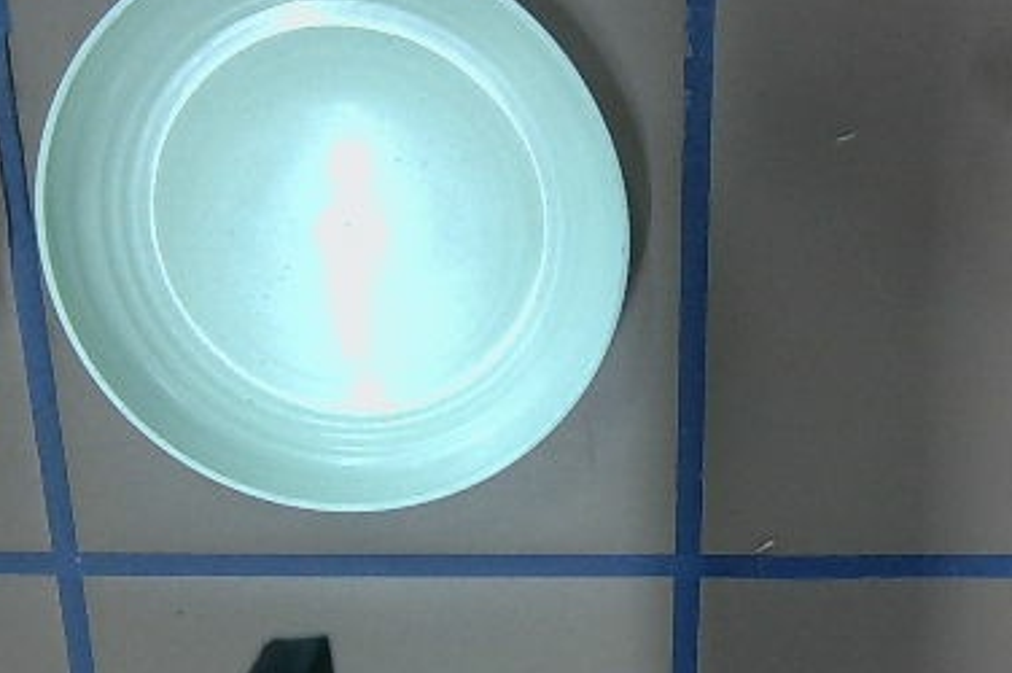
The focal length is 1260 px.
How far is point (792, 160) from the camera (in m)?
0.435
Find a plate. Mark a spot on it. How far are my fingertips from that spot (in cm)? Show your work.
Where the fingertips would meet: at (712, 657), depth ~ 15.9 cm
Plate: at (335, 222), depth ~ 43.8 cm
Forward = object depth - fingertip depth = 43.8 - 15.9 = 27.9 cm
Right of the fingertips ~ -11.1 cm
Down from the fingertips ~ -8.4 cm
Distance = sqrt(forward**2 + right**2 + down**2) = sqrt(27.9**2 + (-11.1)**2 + (-8.4)**2) = 31.2 cm
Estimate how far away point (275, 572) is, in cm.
48.5
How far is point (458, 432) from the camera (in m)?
0.454
